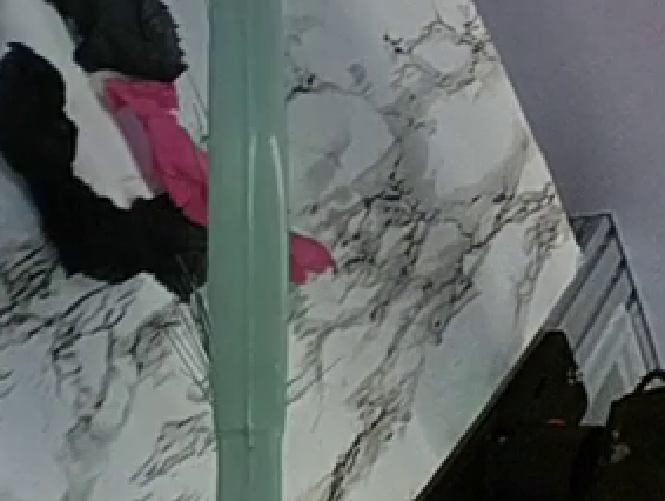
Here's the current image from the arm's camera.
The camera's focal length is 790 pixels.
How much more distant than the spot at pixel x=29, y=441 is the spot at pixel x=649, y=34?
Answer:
212 millimetres
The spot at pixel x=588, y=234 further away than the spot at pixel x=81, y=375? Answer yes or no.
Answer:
yes
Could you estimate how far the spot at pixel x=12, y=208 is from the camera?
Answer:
269 millimetres
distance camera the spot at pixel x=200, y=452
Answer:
316 millimetres
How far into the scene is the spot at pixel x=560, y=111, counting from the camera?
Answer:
548 millimetres
